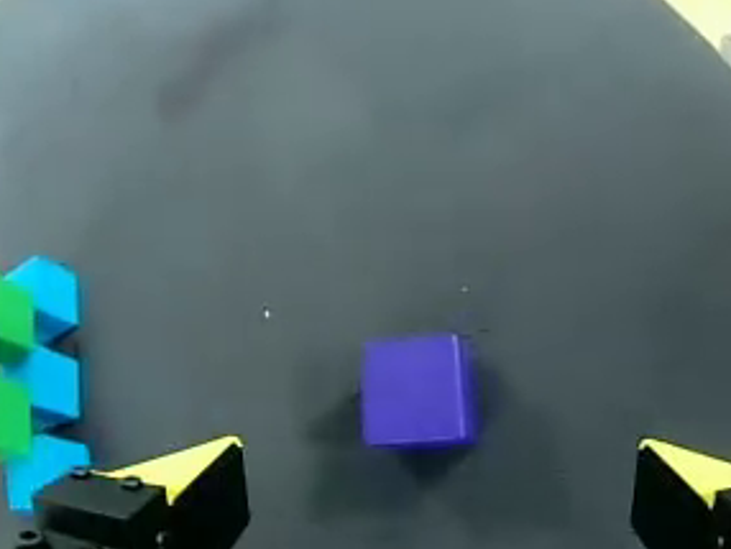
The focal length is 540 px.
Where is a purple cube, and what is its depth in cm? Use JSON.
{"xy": [415, 379], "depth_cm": 14.9}
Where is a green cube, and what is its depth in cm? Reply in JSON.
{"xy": [11, 323], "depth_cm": 17.8}
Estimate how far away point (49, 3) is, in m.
0.41
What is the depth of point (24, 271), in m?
0.21
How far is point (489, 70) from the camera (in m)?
0.23
